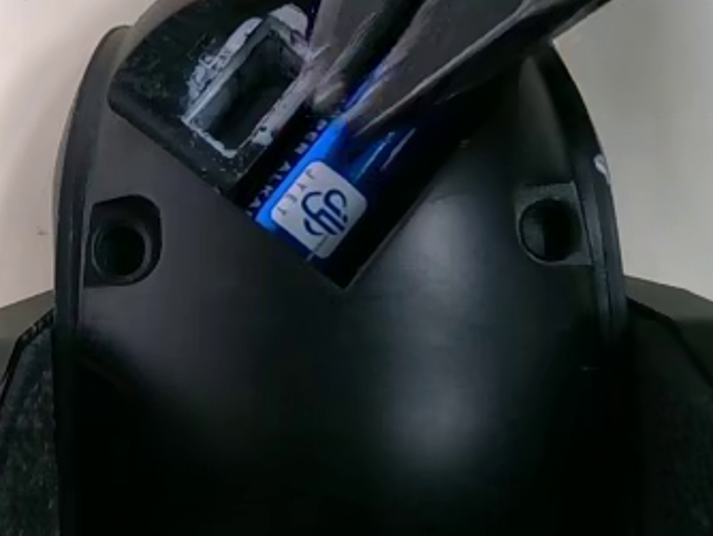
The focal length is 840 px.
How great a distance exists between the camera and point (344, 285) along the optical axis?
80mm

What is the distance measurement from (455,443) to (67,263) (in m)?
0.041

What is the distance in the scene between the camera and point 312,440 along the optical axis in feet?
0.262

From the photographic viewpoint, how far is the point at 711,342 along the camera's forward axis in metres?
0.077

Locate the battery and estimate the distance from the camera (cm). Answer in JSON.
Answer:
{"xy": [323, 201], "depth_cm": 7.7}

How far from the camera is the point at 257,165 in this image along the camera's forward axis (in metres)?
0.077

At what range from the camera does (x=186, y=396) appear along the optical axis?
7.9 cm

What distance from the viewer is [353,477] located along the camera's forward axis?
0.080 m

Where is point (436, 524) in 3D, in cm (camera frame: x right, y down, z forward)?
(0.7, 2.4, 8.1)

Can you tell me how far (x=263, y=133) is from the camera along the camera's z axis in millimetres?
77

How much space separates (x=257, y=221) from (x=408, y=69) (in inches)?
0.77

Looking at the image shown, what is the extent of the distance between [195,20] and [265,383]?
35mm

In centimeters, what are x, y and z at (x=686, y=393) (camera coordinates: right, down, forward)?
(2.8, 1.1, 7.6)

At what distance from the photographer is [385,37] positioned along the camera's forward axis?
0.238 feet
